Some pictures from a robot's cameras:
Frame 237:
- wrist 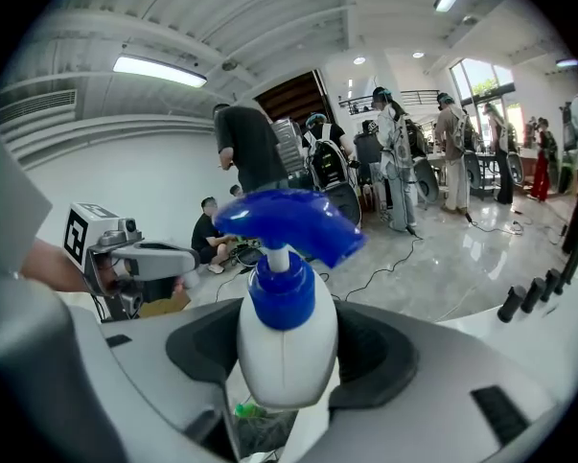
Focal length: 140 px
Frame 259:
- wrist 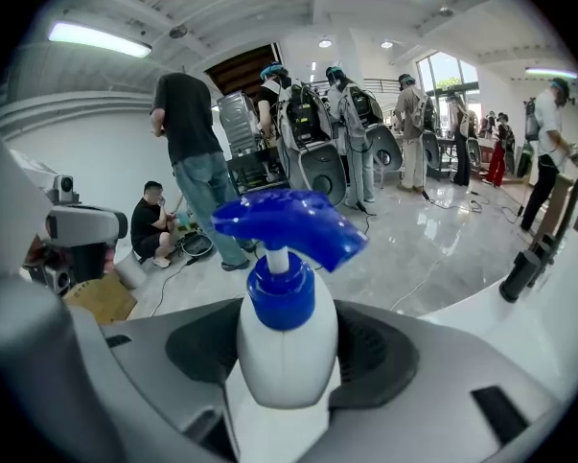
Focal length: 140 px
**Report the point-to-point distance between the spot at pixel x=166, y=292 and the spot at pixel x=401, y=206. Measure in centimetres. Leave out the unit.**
267

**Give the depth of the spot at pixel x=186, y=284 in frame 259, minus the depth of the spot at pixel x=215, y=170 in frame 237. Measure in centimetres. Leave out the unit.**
-192

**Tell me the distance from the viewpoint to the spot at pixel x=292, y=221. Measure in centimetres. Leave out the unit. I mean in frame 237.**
6

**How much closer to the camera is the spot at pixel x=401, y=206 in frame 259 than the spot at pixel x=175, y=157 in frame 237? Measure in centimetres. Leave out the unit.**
78

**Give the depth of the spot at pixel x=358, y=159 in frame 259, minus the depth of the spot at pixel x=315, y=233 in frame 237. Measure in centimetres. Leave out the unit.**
122

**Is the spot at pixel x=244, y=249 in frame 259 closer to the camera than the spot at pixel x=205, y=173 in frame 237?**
Yep

